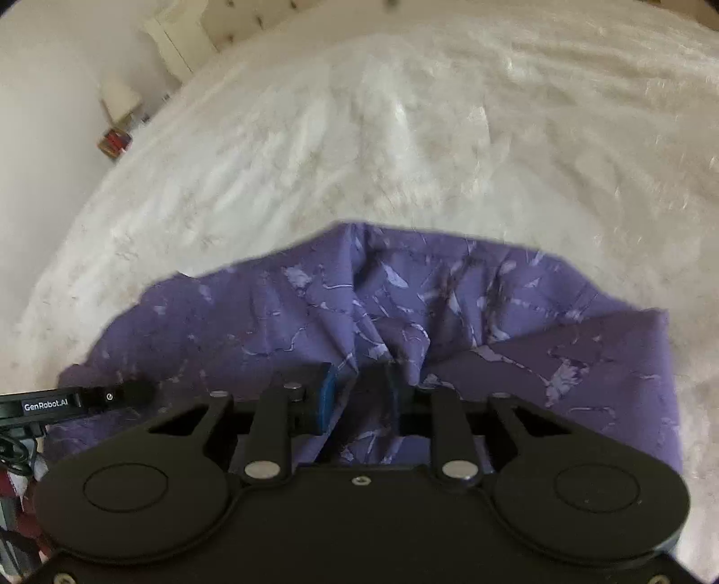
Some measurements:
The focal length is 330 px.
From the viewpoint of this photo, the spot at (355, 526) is 4.4cm away.
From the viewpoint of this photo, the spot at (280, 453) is 6.2cm away.
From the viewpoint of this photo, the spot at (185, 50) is 104.9cm away.
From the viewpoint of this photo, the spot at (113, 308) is 33.9cm away.
